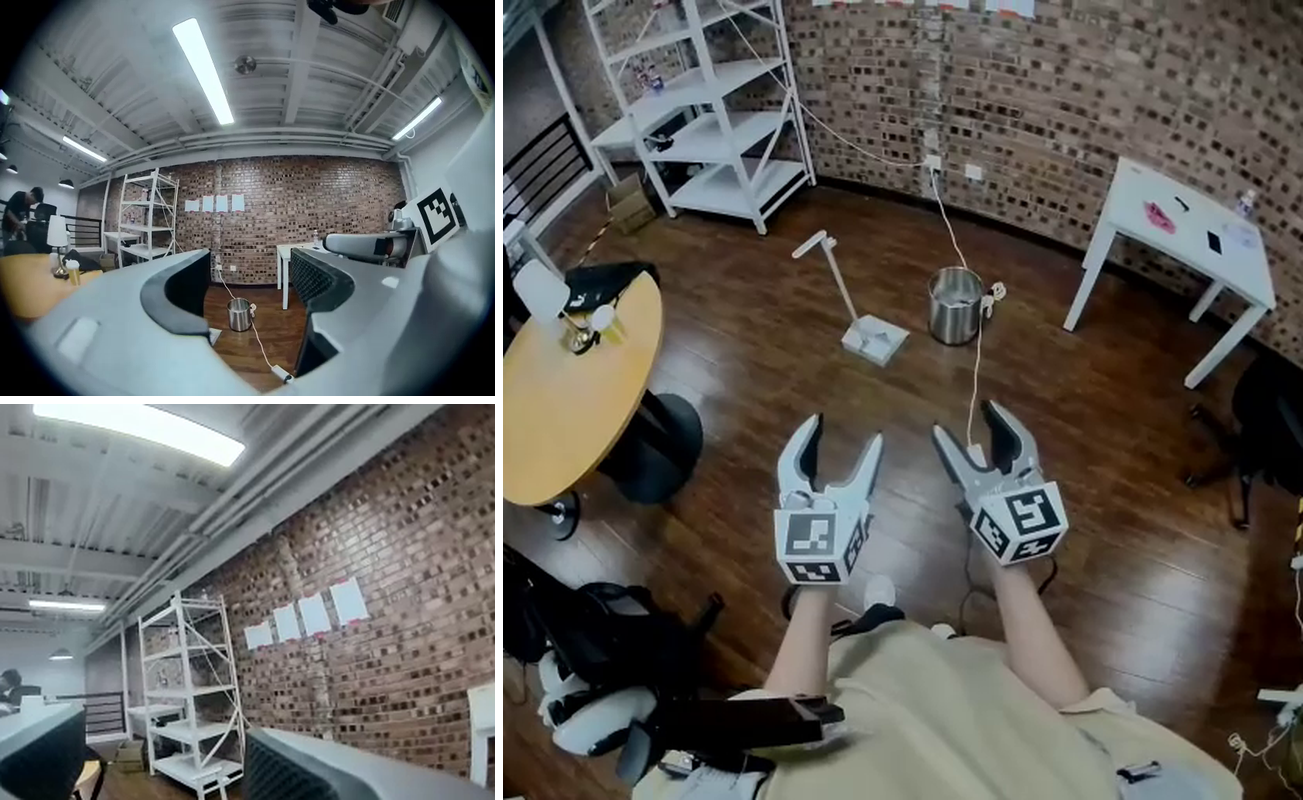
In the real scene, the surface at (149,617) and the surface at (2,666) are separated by 3.94 metres, point to point.
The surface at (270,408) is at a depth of 1.65 metres.
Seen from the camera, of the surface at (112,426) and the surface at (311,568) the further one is the surface at (311,568).
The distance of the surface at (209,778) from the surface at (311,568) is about 2.01 metres.
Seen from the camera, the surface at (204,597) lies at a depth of 2.62 metres.
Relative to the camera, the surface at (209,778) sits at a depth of 1.87 metres.
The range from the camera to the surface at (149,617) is 3.93 metres.
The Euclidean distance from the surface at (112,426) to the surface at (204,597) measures 1.95 metres.
